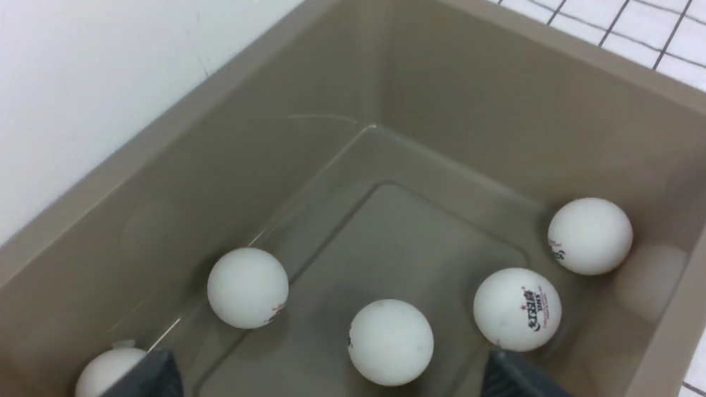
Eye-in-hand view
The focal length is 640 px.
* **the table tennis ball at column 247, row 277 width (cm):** 3.9
